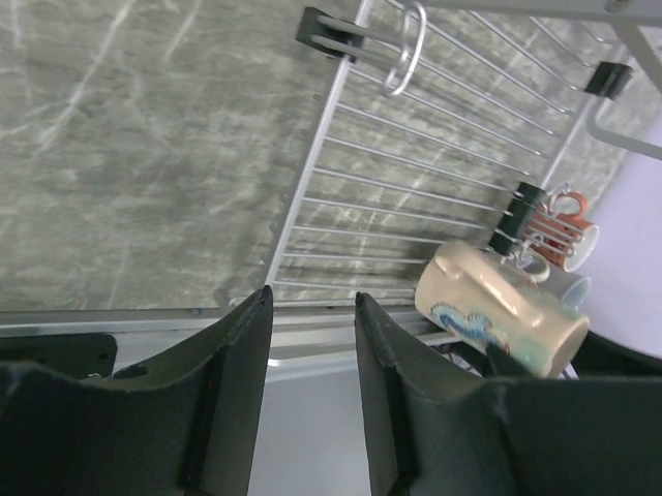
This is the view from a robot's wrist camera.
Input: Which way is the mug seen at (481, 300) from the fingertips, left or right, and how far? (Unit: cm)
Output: 14.4 centimetres to the right
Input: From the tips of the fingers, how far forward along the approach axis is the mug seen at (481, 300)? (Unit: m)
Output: Around 0.123 metres
